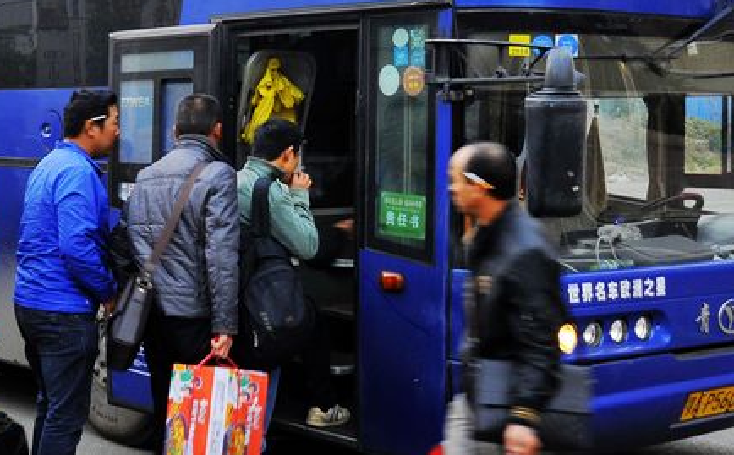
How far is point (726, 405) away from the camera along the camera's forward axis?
6.05m

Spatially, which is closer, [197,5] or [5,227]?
[197,5]

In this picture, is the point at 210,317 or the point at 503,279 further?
the point at 210,317

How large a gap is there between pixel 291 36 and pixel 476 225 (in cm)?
225

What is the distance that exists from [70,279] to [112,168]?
1811mm

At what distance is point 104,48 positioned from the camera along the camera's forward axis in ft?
23.7

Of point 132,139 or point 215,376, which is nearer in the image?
point 215,376

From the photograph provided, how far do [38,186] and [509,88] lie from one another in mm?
1975

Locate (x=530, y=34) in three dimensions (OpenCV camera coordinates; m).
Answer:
(0.64, -0.76, 5.38)

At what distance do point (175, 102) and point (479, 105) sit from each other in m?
1.93

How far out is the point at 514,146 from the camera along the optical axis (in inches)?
213

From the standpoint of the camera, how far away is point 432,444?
18.3ft

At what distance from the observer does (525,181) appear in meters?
4.99

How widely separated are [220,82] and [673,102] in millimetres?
2078

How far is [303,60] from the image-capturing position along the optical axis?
662 cm

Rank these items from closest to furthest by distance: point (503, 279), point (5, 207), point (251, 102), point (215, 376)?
point (503, 279) → point (215, 376) → point (251, 102) → point (5, 207)

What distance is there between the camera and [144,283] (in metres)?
5.35

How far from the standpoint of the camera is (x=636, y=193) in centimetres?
597

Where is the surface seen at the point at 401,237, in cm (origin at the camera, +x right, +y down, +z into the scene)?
(14, 4, 568)

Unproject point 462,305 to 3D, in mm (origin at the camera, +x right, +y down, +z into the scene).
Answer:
(374, 308, 5467)

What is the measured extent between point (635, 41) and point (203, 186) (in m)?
1.91

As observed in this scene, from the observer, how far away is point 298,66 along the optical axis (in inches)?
260

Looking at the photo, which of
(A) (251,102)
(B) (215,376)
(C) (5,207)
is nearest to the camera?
(B) (215,376)
